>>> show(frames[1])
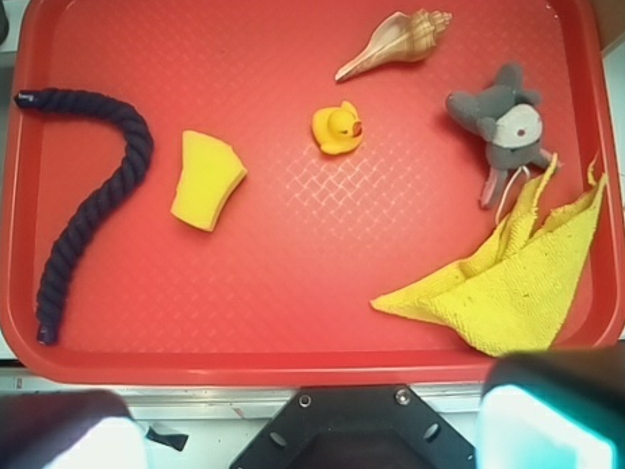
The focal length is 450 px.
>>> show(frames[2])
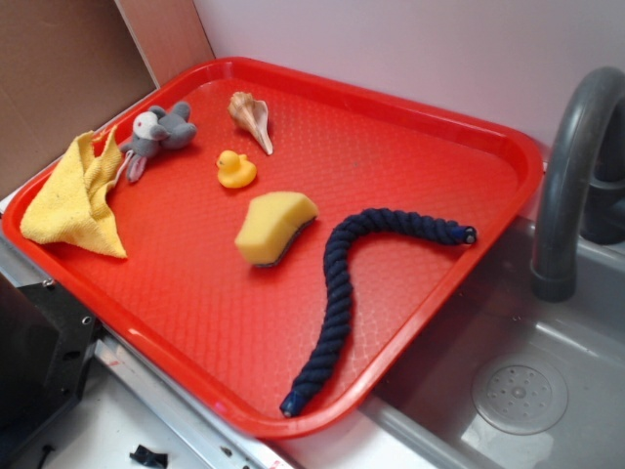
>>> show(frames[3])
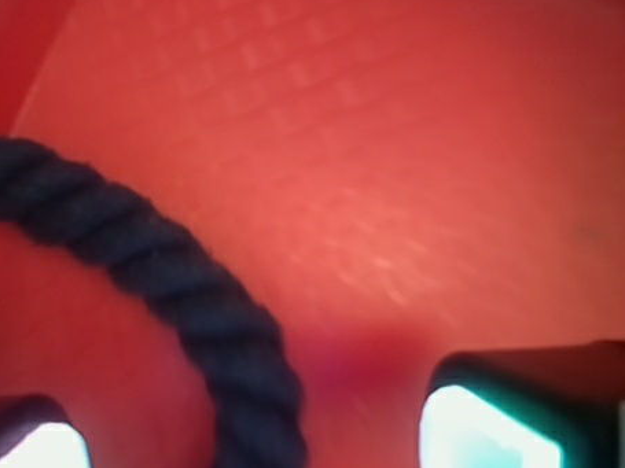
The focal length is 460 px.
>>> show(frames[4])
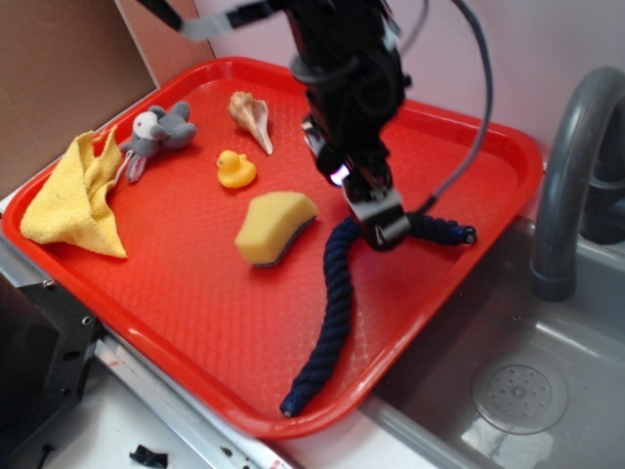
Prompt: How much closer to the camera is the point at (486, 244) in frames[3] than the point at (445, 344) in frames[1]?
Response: 6.5 inches

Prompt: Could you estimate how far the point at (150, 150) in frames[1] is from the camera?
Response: 11.4 inches

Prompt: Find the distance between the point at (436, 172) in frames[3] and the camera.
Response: 4.6 inches

